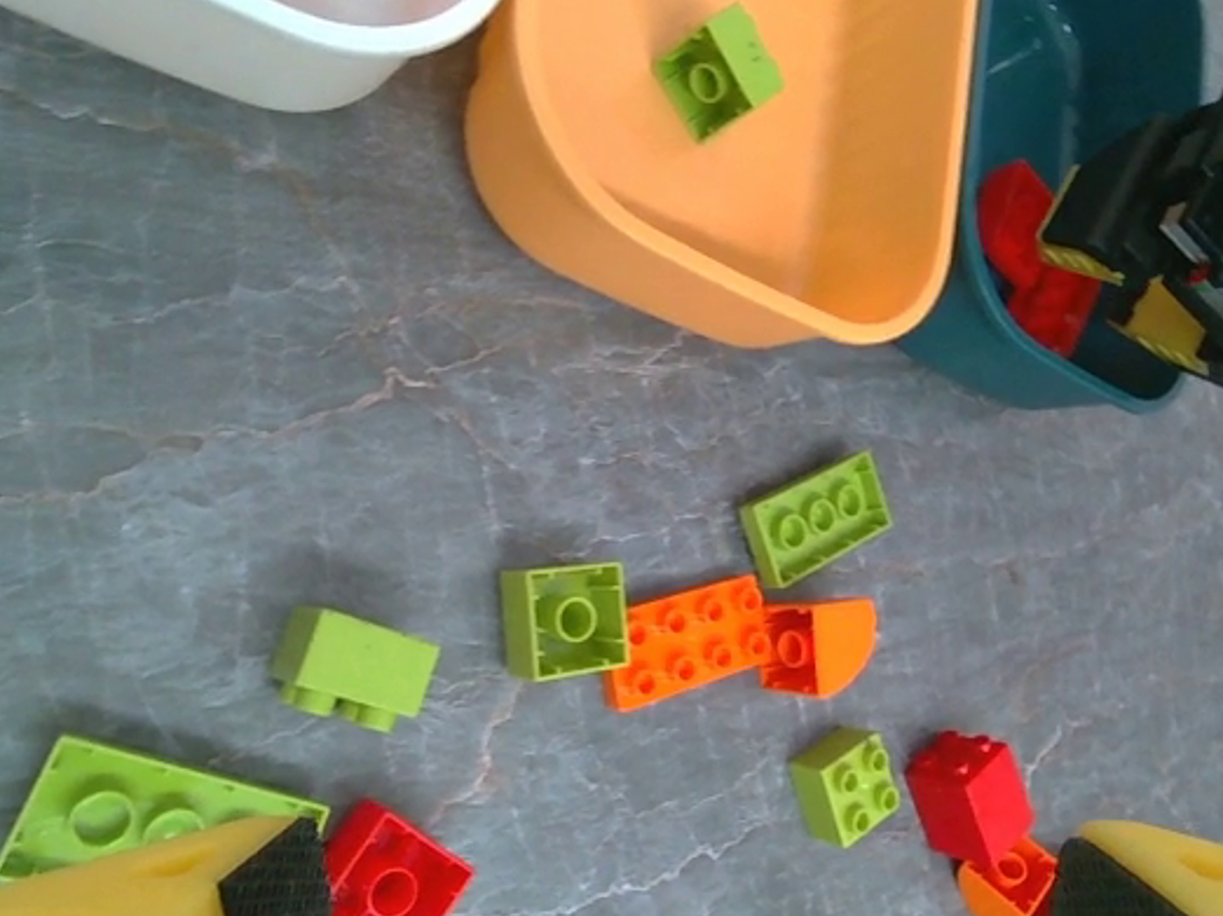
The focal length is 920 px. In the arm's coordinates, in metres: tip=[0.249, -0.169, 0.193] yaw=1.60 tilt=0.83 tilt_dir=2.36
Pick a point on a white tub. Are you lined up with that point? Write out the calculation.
White tub: at (279, 33)
Spot straight below the gripper: (262, 708)
Error right in the picture ≈ -0.015 m
Error up in the picture ≈ 0.146 m
Picture right, in the arm's axes = (cos(yaw), sin(yaw)) = (cos(1.60), sin(1.60)) = (-0.029, 1.000)
Picture up, in the arm's axes = (-sin(yaw), cos(yaw)) = (-1.000, -0.029)
Move = error right × picture right + error up × picture up = -0.015 × (-0.029, 1.000) + 0.146 × (-1.000, -0.029) = (-0.146, -0.019) m
Goal = tip + move = (0.249, -0.169) + (-0.146, -0.019) = (0.103, -0.188) m
Distance to move = √((-0.146)² + (-0.019)²) = 0.147 m
Lined up (within 0.02 m)? 0.147 ≥ 0.02, so no
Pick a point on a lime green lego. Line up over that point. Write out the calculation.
Lime green lego: at (343, 666)
Spot straight below the gripper: (262, 708)
Error right in the picture ≈ 0.011 m
Error up in the picture ≈ 0.012 m
Picture right, in the arm's axes = (cos(yaw), sin(yaw)) = (cos(1.60), sin(1.60)) = (-0.029, 1.000)
Picture up, in the arm's axes = (-sin(yaw), cos(yaw)) = (-1.000, -0.029)
Move = error right × picture right + error up × picture up = 0.011 × (-0.029, 1.000) + 0.012 × (-1.000, -0.029) = (-0.012, 0.011) m
Goal = tip + move = (0.249, -0.169) + (-0.012, 0.011) = (0.237, -0.158) m
Distance to move = √((-0.012)² + 0.011²) = 0.016 m
Lined up already (within 0.02 m)? 0.016 < 0.02, so yes
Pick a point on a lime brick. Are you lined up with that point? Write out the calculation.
Lime brick: at (842, 776)
Spot straight below the gripper: (262, 708)
Error right in the picture ≈ 0.189 m
Error up in the picture ≈ -0.037 m
Picture right, in the arm's axes = (cos(yaw), sin(yaw)) = (cos(1.60), sin(1.60)) = (-0.029, 1.000)
Picture up, in the arm's axes = (-sin(yaw), cos(yaw)) = (-1.000, -0.029)
Move = error right × picture right + error up × picture up = 0.189 × (-0.029, 1.000) + (-0.037) × (-1.000, -0.029) = (0.032, 0.190) m
Goal = tip + move = (0.249, -0.169) + (0.032, 0.190) = (0.281, 0.021) m
Distance to move = √(0.032² + 0.190²) = 0.193 m
Lined up (within 0.02 m)? 0.193 ≥ 0.02, so no
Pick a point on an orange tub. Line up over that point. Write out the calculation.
Orange tub: at (800, 226)
Spot straight below the gripper: (262, 708)
Error right in the picture ≈ 0.186 m
Error up in the picture ≈ 0.170 m
Picture right, in the arm's axes = (cos(yaw), sin(yaw)) = (cos(1.60), sin(1.60)) = (-0.029, 1.000)
Picture up, in the arm's axes = (-sin(yaw), cos(yaw)) = (-1.000, -0.029)
Move = error right × picture right + error up × picture up = 0.186 × (-0.029, 1.000) + 0.170 × (-1.000, -0.029) = (-0.175, 0.181) m
Goal = tip + move = (0.249, -0.169) + (-0.175, 0.181) = (0.074, 0.012) m
Distance to move = √((-0.175)² + 0.181²) = 0.252 m
Lined up already (within 0.02 m)? 0.252 ≥ 0.02, so no
